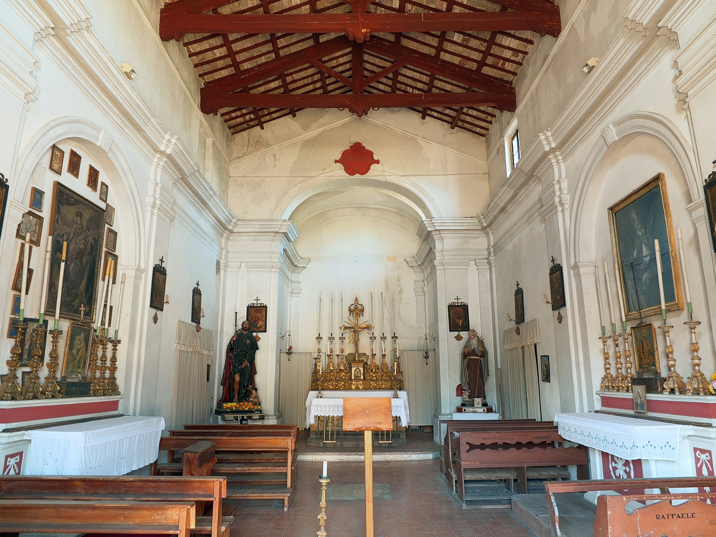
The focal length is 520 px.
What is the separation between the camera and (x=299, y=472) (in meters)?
8.80

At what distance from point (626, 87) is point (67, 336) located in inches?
282

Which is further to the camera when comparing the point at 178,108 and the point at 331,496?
the point at 178,108

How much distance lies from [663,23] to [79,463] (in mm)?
7010

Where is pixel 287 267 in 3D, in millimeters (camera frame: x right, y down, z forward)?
(-1992, -23, 14561)

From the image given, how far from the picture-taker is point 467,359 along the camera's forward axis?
11.5 m

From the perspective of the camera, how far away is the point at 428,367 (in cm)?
1459

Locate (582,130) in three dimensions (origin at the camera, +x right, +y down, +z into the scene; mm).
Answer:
(3178, -1951, 7311)

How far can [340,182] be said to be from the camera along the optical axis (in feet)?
43.1

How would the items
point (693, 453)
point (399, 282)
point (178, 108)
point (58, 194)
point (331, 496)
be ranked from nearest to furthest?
point (693, 453)
point (58, 194)
point (331, 496)
point (178, 108)
point (399, 282)

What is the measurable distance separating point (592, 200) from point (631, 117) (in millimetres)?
1526

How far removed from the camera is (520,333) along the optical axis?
1012 centimetres

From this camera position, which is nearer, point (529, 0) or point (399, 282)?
point (529, 0)

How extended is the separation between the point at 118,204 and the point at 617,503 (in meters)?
6.91

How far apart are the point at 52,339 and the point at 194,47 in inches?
247

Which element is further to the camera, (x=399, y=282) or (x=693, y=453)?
(x=399, y=282)

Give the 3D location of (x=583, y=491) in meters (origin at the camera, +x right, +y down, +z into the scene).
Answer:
(1.65, 1.63, 3.77)

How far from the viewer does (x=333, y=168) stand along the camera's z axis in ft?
42.6

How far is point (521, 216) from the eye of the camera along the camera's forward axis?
1008cm

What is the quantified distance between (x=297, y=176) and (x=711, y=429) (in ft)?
33.6

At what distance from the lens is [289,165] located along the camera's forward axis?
13.0m

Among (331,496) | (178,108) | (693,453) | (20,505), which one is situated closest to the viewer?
(20,505)

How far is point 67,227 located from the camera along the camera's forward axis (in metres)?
5.84
